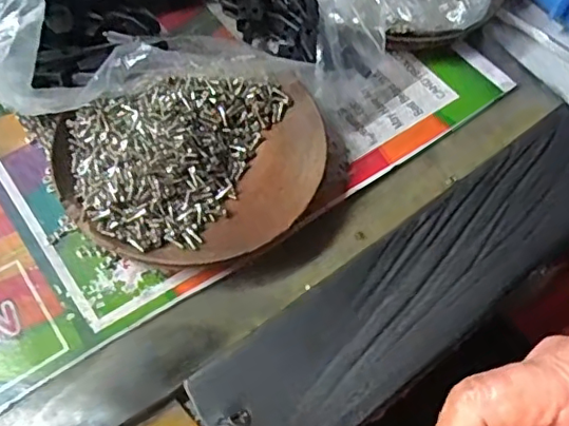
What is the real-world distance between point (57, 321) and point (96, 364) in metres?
0.025

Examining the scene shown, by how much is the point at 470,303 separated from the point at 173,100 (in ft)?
0.493

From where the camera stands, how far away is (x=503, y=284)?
0.818 ft

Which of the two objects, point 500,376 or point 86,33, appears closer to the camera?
point 500,376

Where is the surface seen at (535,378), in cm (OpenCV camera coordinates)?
(7.8, 5.1, 18.8)

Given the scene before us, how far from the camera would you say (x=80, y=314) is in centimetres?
23.7

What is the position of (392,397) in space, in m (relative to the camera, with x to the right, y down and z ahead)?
(0.040, 0.069, 0.225)

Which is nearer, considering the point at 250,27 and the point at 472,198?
the point at 472,198

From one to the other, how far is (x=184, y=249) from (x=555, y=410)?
144 millimetres

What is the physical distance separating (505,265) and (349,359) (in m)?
0.080

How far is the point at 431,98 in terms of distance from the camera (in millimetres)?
307

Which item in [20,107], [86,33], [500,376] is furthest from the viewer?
[86,33]

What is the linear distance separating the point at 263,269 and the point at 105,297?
65 mm

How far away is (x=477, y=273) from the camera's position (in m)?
0.251

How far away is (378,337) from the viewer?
234 millimetres

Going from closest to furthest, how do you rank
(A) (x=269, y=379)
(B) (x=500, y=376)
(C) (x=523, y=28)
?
1. (B) (x=500, y=376)
2. (A) (x=269, y=379)
3. (C) (x=523, y=28)

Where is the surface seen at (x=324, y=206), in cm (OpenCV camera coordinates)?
(1.8, -0.3, 26.8)

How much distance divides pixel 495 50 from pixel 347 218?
140 millimetres

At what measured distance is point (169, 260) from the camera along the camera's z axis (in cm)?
23.8

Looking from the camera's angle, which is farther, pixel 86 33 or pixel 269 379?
pixel 86 33

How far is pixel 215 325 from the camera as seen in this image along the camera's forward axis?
24.0 cm

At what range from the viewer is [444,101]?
0.306 meters

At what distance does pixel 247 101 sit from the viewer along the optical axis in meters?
0.277
